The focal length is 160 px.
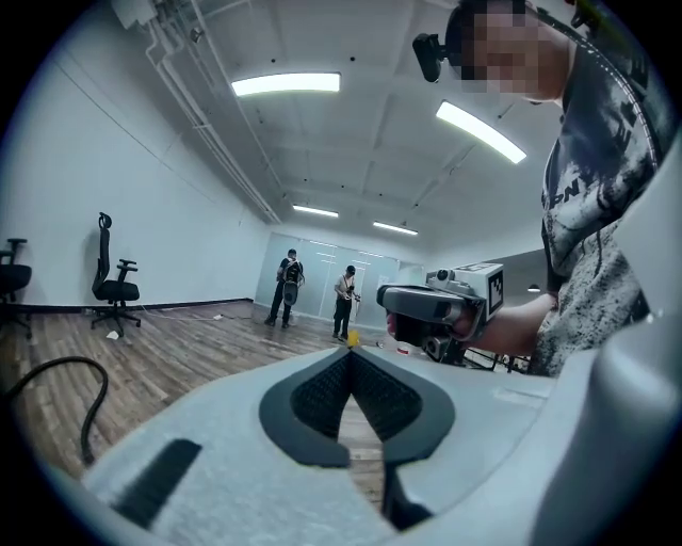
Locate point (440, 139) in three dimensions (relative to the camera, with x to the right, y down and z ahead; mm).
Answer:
(1681, -2263, 2060)

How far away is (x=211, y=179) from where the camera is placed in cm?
240.7

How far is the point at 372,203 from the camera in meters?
4.53

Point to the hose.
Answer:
(97, 401)

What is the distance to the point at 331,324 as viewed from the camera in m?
4.33

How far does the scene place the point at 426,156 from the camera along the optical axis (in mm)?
2525

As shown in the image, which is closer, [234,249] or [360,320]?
[234,249]

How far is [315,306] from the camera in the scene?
192.86 inches

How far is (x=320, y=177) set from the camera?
3828 millimetres

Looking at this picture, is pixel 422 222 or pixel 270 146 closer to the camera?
pixel 270 146

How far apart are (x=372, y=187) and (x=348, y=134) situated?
1.56 meters

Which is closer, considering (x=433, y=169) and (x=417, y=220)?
(x=433, y=169)

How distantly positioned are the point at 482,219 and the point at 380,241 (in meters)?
2.98

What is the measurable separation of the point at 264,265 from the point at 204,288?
2238mm

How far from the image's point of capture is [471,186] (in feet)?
9.15

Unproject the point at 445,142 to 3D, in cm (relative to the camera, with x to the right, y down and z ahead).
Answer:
(179.9, -224.2, 208.4)

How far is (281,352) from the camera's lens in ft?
6.65

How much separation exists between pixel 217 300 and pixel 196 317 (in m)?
1.33
